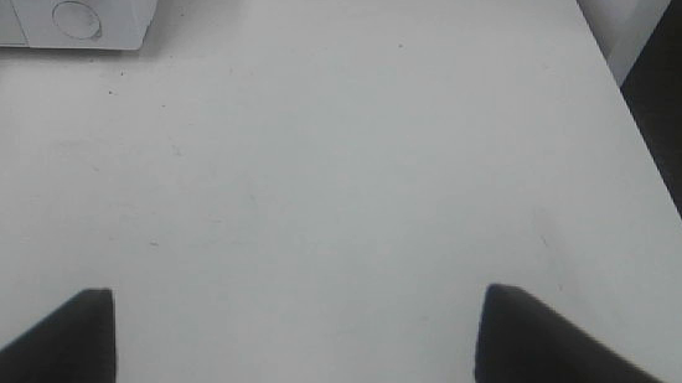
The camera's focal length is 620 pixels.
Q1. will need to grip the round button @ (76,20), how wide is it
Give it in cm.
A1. 3.6

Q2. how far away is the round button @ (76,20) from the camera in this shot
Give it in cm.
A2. 49.2

